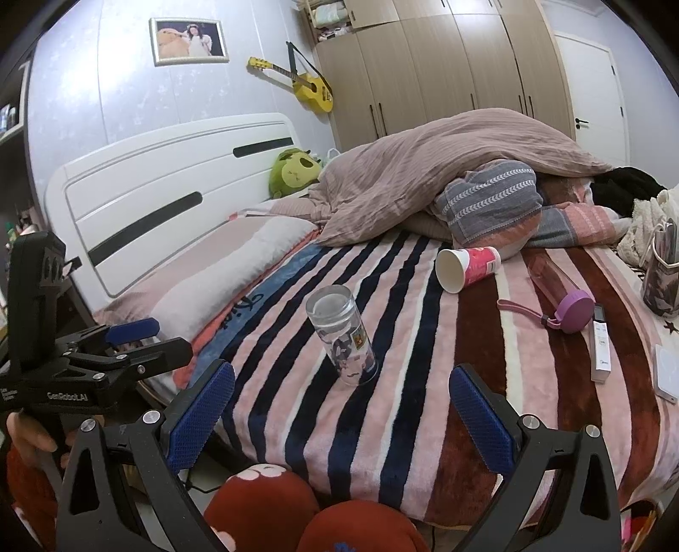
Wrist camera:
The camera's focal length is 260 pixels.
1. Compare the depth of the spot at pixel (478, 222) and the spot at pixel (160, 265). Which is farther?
The spot at pixel (160, 265) is the more distant one.
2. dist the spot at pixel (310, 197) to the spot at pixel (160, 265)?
Estimated: 0.653m.
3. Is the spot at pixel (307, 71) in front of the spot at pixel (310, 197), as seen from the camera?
no
